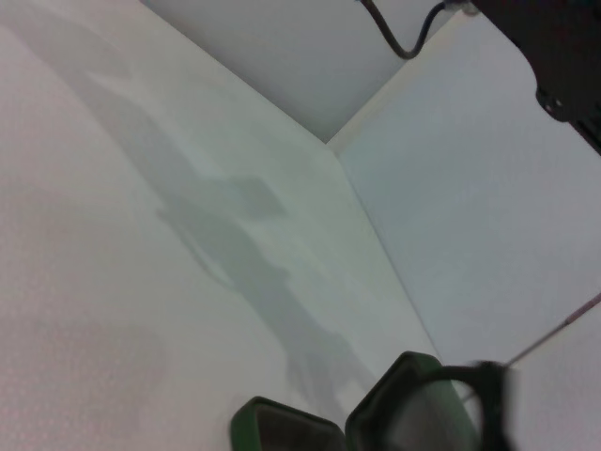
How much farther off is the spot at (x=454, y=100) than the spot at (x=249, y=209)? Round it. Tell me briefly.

Close to 16 centimetres.

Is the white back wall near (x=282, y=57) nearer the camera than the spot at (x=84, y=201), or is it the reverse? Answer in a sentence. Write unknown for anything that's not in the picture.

The spot at (x=84, y=201) is the nearer one.

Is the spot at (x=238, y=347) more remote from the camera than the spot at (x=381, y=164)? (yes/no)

No

